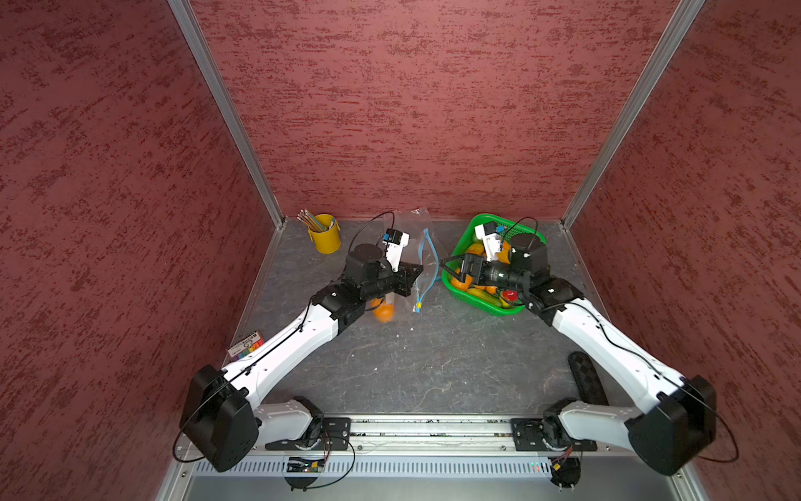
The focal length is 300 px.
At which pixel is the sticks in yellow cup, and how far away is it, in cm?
(303, 215), 99.8 cm
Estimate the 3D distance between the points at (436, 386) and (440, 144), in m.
0.74
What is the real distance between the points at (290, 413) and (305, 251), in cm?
64.3
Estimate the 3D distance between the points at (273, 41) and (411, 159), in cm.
49.6
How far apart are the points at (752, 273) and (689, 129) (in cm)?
36.0
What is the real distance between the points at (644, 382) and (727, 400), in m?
0.42
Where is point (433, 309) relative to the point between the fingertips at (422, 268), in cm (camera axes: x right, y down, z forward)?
4.5, 14.8, 22.0
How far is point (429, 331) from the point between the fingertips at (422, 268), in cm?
27.2
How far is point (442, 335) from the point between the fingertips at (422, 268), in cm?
28.1
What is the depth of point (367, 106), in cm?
89.8
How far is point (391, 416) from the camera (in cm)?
78.8
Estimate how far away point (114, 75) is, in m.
0.57
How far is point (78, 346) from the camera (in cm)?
51.2
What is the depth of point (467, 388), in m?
0.83
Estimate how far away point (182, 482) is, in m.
0.70
